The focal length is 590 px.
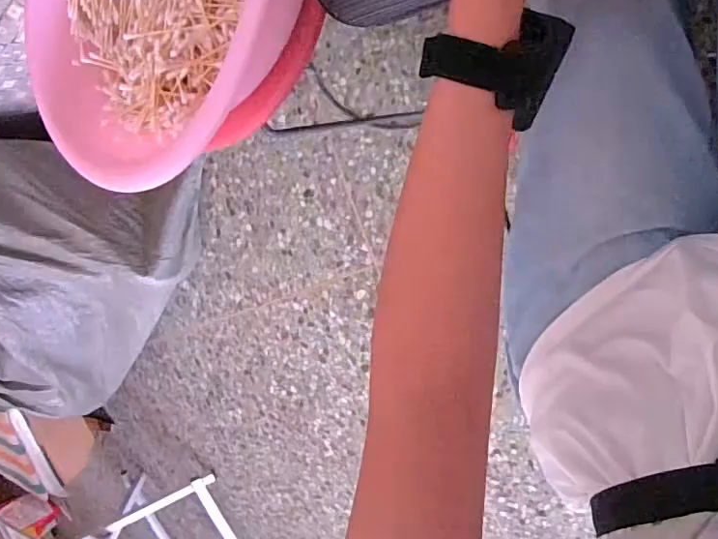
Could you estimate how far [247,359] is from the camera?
48.30 inches

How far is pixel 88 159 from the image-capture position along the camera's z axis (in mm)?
482

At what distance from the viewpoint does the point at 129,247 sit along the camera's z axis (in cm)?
102.6

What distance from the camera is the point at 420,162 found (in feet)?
0.946

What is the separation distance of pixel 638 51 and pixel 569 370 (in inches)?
9.18

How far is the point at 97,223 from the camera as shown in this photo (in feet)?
3.343

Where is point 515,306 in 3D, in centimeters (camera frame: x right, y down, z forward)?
(12.2, 2.9, 45.2)

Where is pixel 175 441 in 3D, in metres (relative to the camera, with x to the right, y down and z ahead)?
(-0.518, 0.446, 1.491)

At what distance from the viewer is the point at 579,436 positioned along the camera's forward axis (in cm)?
37.2

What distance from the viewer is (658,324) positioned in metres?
0.338

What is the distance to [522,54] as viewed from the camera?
0.948ft

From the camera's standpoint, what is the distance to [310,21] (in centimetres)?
44.2

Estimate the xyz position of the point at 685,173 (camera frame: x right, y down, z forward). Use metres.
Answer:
(0.231, -0.068, 0.372)
